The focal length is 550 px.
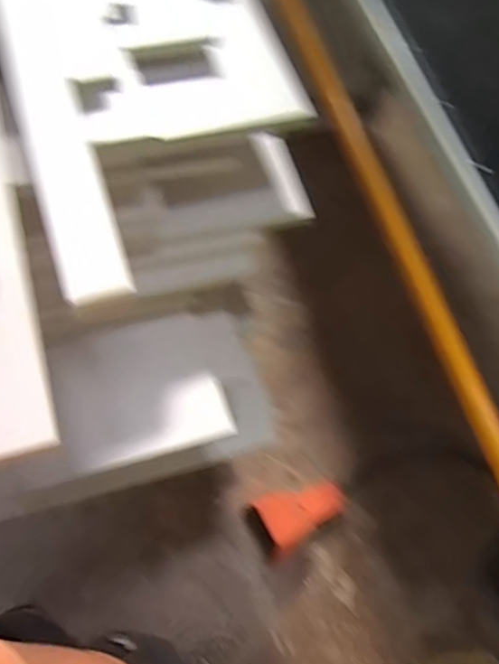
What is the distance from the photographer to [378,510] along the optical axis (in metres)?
1.461

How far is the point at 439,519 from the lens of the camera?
1.416 metres

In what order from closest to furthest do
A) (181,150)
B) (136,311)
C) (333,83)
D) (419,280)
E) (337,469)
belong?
(181,150)
(136,311)
(419,280)
(333,83)
(337,469)

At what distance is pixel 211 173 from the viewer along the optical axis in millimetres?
738

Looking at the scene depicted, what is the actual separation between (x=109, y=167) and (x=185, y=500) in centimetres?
103.5

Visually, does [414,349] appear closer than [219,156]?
No

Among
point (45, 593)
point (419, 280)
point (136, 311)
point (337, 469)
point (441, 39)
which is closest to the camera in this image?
point (136, 311)

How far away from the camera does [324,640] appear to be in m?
1.360

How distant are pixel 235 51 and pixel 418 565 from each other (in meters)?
1.257

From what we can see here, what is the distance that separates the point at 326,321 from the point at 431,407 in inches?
13.48

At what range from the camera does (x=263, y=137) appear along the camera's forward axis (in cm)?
73.4

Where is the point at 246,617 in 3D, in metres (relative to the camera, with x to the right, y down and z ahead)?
(-0.010, 0.731, 1.381)

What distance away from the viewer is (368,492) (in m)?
1.478

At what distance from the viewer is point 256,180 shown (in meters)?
0.779

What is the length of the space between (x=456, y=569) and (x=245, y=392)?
83.6 centimetres

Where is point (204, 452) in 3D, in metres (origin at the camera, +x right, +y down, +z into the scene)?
(-0.076, 0.201, 0.906)

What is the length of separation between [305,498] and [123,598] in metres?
0.543

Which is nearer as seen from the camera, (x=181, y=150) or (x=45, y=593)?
(x=181, y=150)

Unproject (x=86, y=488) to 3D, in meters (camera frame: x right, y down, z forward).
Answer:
(-0.263, 0.252, 0.861)

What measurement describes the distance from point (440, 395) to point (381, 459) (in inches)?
9.11

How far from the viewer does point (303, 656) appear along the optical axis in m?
1.345

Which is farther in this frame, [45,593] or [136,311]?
[45,593]

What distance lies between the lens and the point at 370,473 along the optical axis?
1481 millimetres
